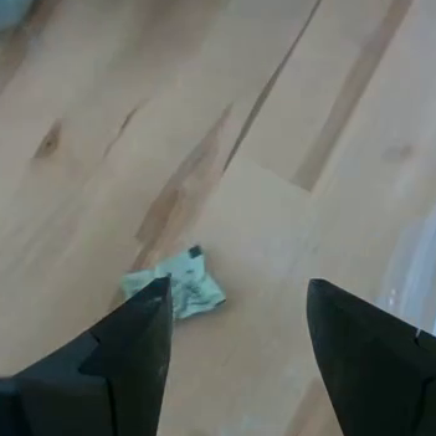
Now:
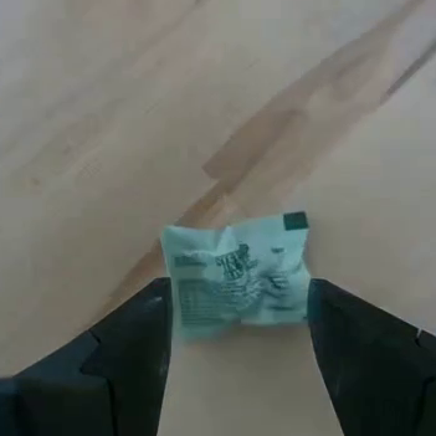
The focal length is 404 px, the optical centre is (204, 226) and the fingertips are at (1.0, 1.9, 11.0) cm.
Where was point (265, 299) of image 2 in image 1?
[188, 300]
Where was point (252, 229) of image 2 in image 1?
[172, 262]
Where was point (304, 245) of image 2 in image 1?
[204, 264]
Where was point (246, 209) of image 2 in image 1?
[165, 252]
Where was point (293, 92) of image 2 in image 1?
[173, 180]
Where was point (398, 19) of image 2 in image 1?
[218, 126]
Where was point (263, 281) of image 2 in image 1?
[185, 290]
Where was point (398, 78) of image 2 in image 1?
[228, 157]
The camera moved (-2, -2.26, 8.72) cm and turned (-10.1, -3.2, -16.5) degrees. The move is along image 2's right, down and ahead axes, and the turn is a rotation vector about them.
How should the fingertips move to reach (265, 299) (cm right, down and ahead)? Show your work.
In image 1: (188, 300)
Lens distortion: small
With the camera's turn undone = (188, 300) rotated by (10.1, 3.2, 16.5) degrees = (200, 225)
Shift in y = 225 - 299 = -74 px
Pixels from centre = 225 - 226 = -1 px
Depth = (focal length · move down - pixels from centre · move ahead) / shift = (404 · (-2.26) - (-1) · 8.72) / (-74) = (-913.04 - (-8.72)) / (-74) = -904.32 / (-74) = 12.2 cm
Right of the camera = (x - centre x) · depth / focal length = (265 - 204) · 12.2 / 404 = 1.8 cm
Down from the camera = (y - centre y) · depth / focal length = (299 - 226) · 12.2 / 404 = 2.2 cm
Offset = (right, down, depth) - fingertips = (1.8, 2.2, 12.2) - (1.0, 1.9, 11.0) = (0.8, 0.3, 1.2) cm
Is that point where the fingertips would close? maybe
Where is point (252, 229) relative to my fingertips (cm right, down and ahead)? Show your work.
In image 1: (172, 262)
Lens distortion: small
With the camera's turn undone = (172, 262) rotated by (10.1, 3.2, 16.5) degrees = (196, 184)
Shift in x = 196 - 252 = -56 px
Pixels from centre = 196 - 204 = -8 px
Depth = (focal length · move right - pixels from centre · move ahead) / shift = (404 · (-2) - (-8) · 8.72) / (-56) = (-808 - (-69.76)) / (-56) = -738.24 / (-56) = 13.2 cm
Right of the camera = (x - centre x) · depth / focal length = (252 - 204) · 13.2 / 404 = 1.6 cm
Down from the camera = (y - centre y) · depth / focal length = (229 - 226) · 13.2 / 404 = 0.1 cm
Offset = (right, down, depth) - fingertips = (1.6, 0.1, 13.2) - (1.0, 1.9, 11.0) = (0.6, -1.8, 2.2) cm
Is that point where the fingertips would close? no
